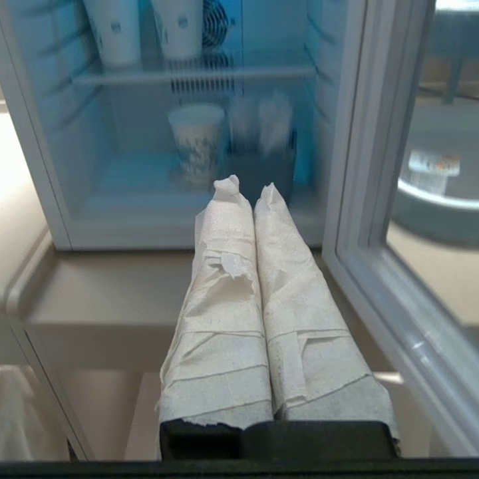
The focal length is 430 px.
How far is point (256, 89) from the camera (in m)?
0.532
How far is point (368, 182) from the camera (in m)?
0.401
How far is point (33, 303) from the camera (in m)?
0.517
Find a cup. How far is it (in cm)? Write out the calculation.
Location: (113, 44)
Edge pixels: (93, 33), (139, 31)
Size in pixels = √((139 - 93)² + (33 - 31)²) = 46 px
Actual size ≈ 5.8 cm
Depth = focal length × actual size / size in pixels = 430 × 5.8 / 46 = 54.2 cm
